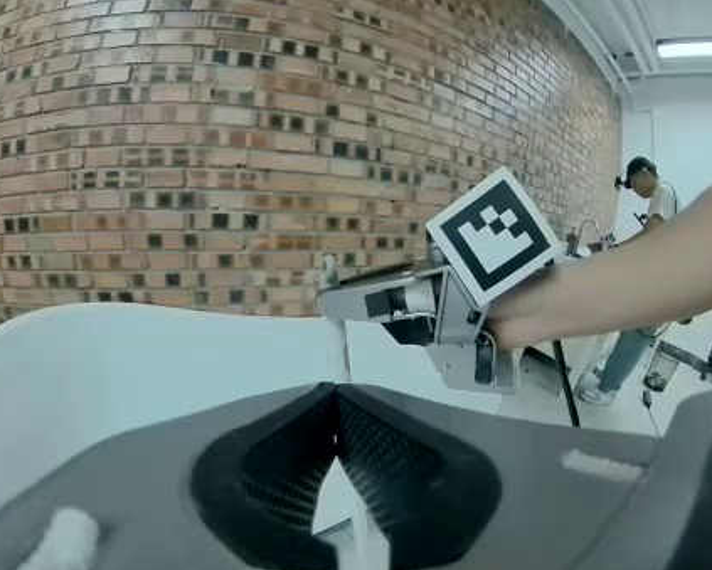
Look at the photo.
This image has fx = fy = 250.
Operator: From the camera's point of view, which is nearer: point [440, 342] or point [367, 52]?
Robot: point [440, 342]
Operator: Roughly how far is point [483, 120] from point [367, 52] in the actual scene?
Robot: 57.8 centimeters
Operator: How far does the camera sit from point [482, 89]?
Robot: 85.6 centimeters
Operator: Is it the case that point [293, 68] is closer to the camera than point [209, 79]?
Robot: no
Operator: Depth-wise, which is further back, point [285, 195] or point [483, 120]?
Robot: point [483, 120]
Operator: What is the true 3D distance from point [293, 68] to point [285, 195]?
Robot: 38.9 centimeters
